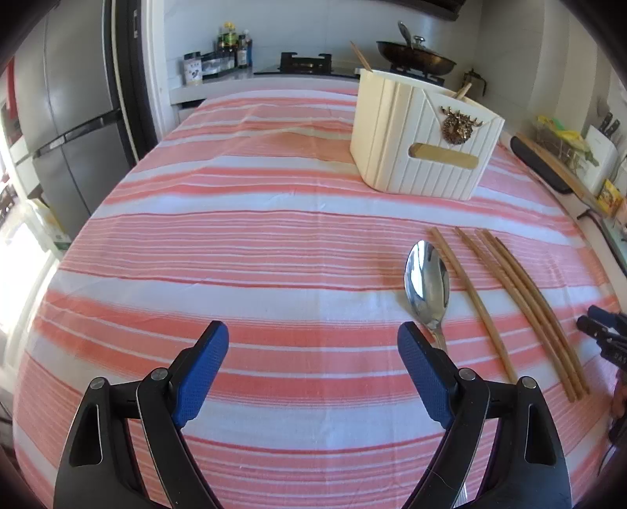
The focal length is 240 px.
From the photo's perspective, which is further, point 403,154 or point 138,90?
point 138,90

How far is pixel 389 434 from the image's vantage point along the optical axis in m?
0.11

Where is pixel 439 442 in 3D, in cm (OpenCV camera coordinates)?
(7.7, 11.1, 9.9)

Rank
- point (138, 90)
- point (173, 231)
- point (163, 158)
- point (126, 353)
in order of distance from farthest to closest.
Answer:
point (138, 90) > point (163, 158) > point (173, 231) > point (126, 353)

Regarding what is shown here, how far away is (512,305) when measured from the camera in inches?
6.44

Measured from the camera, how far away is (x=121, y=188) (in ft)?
0.83

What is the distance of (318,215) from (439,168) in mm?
147

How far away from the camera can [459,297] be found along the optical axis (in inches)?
6.67

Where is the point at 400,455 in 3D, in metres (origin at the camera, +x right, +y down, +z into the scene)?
(0.050, 0.111, 0.096)

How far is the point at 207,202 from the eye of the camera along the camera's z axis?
0.23 metres

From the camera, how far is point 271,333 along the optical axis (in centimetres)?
14.6

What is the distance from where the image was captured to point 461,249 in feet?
0.67

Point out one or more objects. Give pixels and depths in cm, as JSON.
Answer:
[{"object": "white ribbed utensil holder", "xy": [421, 137], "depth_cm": 20.0}, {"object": "steel spoon", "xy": [427, 282], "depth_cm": 15.9}, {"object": "gold stag emblem", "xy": [456, 125], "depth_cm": 18.4}, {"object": "striped cloth", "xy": [243, 242], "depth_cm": 19.3}]

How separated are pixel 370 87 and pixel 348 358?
262 mm

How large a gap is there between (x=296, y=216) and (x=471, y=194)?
229 millimetres

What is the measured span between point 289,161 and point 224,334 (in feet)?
0.77

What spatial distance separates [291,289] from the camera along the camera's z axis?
0.17 meters

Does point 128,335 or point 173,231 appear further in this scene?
point 173,231
